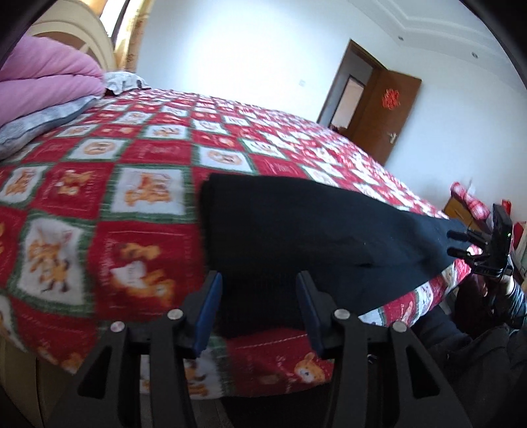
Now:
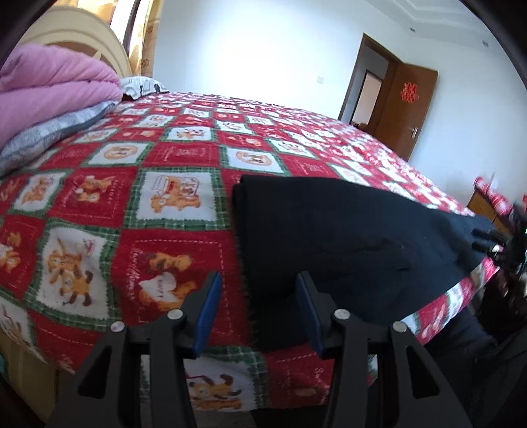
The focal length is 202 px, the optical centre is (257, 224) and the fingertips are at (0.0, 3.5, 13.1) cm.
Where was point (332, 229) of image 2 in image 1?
[294, 227]
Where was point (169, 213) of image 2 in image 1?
[141, 207]
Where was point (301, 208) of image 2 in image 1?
[265, 206]
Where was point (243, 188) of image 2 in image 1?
[211, 185]
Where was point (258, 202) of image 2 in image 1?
[223, 199]
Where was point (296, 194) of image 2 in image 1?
[261, 192]
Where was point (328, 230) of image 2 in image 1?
[290, 228]
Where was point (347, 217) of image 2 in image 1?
[310, 216]
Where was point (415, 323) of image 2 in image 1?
[381, 318]
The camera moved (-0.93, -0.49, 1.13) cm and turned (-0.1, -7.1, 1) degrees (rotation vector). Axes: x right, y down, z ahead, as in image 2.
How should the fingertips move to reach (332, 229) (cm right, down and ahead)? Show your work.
In image 1: (294, 227)
Lens distortion: too large to triangulate
Estimated depth ~ 17.0 cm
Right of the camera ~ 6.7 cm
Down from the camera ~ 0.5 cm
Offset = (right, down, depth) - fingertips = (6.7, 0.5, 17.0) - (0.0, 3.5, 13.1) = (6.7, -3.0, 3.9) cm
Between the fingers? no
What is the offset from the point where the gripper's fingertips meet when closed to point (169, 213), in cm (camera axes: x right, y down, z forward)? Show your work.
In image 1: (141, 207)
Lens distortion: too large to triangulate
Estimated depth ~ 16.2 cm
Right of the camera ~ -7.6 cm
Down from the camera ~ -1.0 cm
Offset = (right, down, depth) - fingertips = (-7.6, -1.0, 16.2) - (0.0, 3.5, 13.1) = (-7.6, -4.5, 3.1) cm
Between the fingers? no
